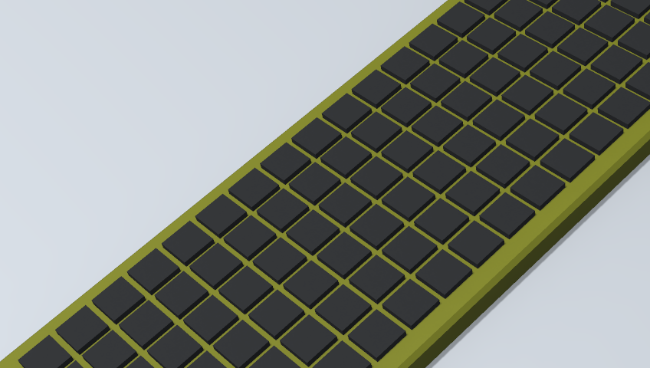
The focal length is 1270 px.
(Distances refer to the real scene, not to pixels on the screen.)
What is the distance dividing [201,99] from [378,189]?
0.402ft

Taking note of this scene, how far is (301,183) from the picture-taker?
54.7 centimetres

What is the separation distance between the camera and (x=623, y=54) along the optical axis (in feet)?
1.853

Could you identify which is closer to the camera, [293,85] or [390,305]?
[390,305]

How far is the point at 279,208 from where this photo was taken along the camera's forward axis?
1.772 feet

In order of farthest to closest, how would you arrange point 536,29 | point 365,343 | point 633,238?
point 536,29 > point 633,238 > point 365,343

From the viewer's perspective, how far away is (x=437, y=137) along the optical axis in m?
0.551

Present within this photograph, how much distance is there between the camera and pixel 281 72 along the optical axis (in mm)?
619

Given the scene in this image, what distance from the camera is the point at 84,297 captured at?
1.740 ft

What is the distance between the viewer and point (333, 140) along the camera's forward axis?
0.561m

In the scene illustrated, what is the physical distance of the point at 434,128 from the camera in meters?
0.555

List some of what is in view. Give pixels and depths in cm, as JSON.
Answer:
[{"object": "keyboard", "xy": [385, 202], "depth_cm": 53.2}]

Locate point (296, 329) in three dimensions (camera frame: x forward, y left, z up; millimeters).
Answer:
(498, 11, -57)

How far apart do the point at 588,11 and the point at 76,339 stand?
0.898 feet

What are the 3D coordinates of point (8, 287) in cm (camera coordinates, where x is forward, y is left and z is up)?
(56.0, 13.9, -4.5)

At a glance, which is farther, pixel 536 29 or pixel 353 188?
pixel 536 29

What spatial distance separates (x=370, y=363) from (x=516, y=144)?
0.399 ft

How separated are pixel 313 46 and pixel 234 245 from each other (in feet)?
0.455
